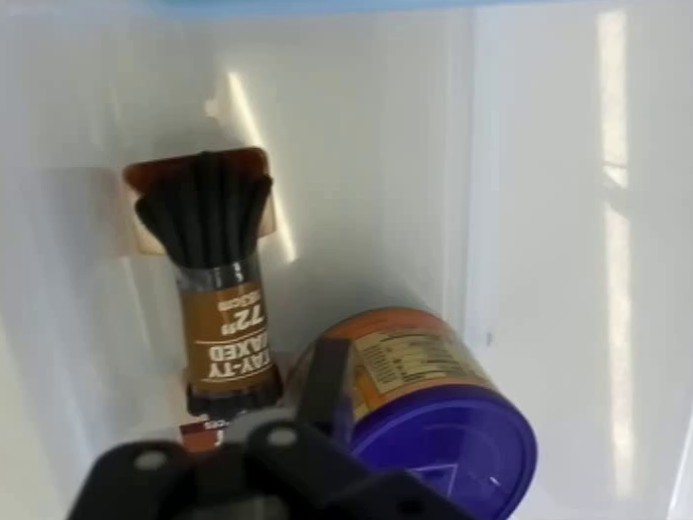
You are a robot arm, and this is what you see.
measured depth of the blue lid seen at (464,436) (mm)	251
measured depth of the point at (51,107) (mm)	252
measured depth of the point at (148,70) (mm)	254
